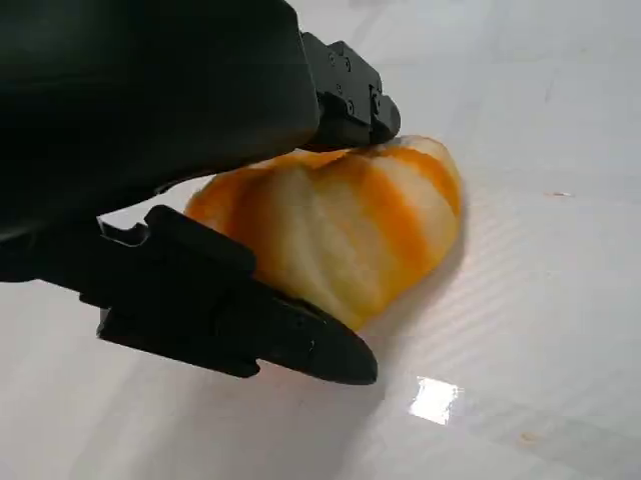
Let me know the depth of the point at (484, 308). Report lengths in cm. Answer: 13.5
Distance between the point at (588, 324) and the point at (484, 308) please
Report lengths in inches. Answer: 1.2
